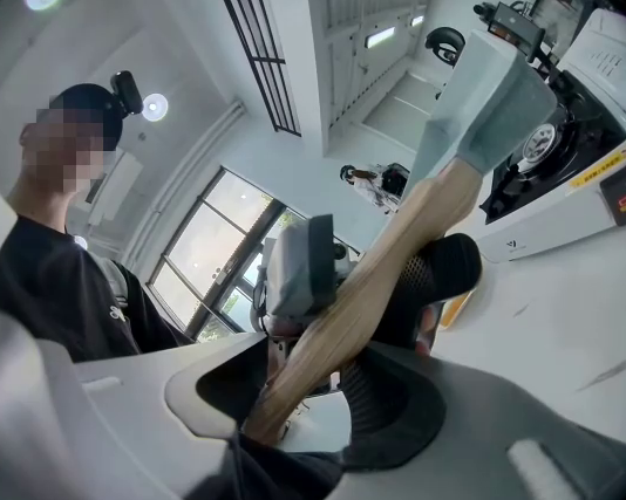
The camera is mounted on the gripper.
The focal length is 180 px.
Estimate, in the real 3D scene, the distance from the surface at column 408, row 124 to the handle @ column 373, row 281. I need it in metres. 4.49
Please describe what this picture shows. A tilted wide-angle view from a gripper shows a pale blue-green pan with a wood-coloured handle near a stove, with a person in dark clothing standing to the left in a bright room.
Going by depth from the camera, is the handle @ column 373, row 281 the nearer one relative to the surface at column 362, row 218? Yes
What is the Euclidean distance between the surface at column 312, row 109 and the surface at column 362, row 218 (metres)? 1.86
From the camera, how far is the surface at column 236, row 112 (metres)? 3.10
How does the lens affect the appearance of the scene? The image has a wide-angle, fisheye-like distortion and appears strongly tilted.
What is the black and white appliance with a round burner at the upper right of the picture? It is a portable gas stove.
